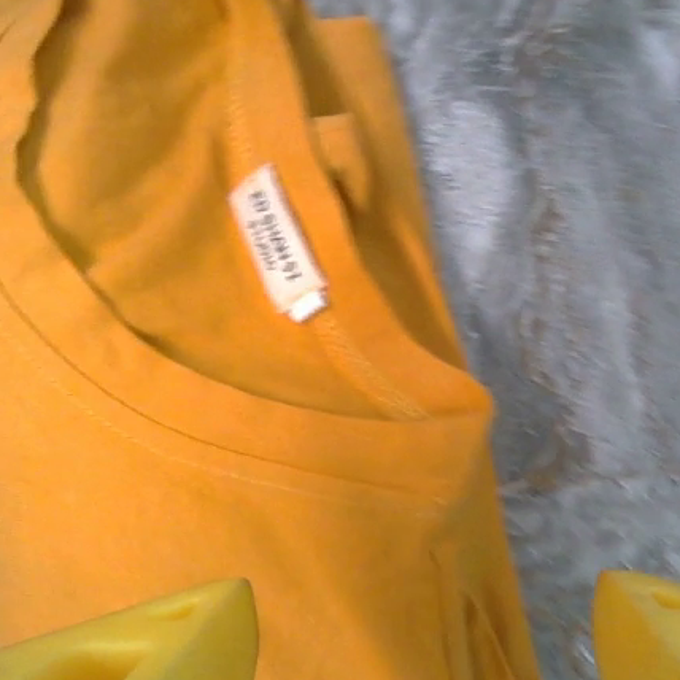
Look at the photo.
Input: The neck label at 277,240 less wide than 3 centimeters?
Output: yes
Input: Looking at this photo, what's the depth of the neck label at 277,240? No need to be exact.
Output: Looks like 18 centimeters.
